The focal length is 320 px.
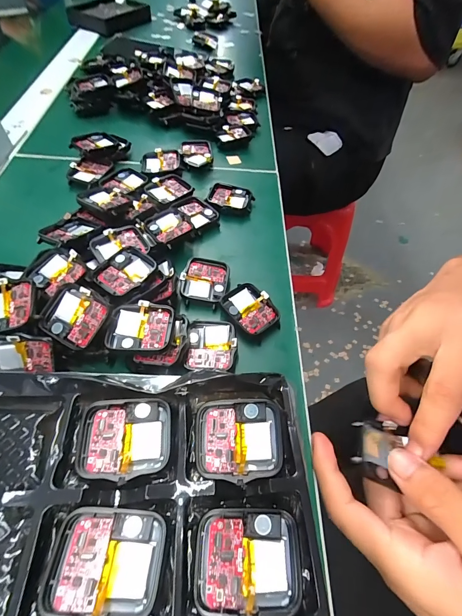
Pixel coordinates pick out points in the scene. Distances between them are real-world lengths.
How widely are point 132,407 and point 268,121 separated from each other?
1.435 ft

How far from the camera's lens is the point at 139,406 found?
162mm

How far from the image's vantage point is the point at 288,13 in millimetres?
618

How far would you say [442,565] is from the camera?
0.14m

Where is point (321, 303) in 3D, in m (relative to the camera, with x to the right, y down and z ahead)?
(0.347, -0.009, 1.182)

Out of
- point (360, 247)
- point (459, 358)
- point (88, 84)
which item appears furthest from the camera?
point (360, 247)

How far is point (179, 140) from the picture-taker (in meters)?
0.43

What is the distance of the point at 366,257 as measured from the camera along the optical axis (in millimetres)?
1604

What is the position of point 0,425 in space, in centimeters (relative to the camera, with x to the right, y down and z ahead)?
(-10.8, 5.7, 15.1)

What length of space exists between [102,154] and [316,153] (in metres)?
0.49

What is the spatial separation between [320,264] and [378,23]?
82.4cm

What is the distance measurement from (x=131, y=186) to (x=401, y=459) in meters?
0.34

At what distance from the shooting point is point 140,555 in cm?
12.4

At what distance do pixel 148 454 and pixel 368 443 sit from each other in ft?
0.44

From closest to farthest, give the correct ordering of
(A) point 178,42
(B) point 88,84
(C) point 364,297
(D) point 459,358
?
(D) point 459,358
(B) point 88,84
(A) point 178,42
(C) point 364,297

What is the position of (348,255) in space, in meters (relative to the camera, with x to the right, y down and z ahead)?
(0.599, -0.256, 1.592)

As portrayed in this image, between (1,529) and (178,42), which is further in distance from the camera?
(178,42)

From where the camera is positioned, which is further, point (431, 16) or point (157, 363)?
point (431, 16)

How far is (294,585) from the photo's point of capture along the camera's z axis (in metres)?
0.12

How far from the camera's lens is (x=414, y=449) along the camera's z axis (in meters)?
0.17

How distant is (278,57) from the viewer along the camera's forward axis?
0.67 meters

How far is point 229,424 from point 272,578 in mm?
65

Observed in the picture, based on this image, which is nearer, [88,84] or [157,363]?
[157,363]
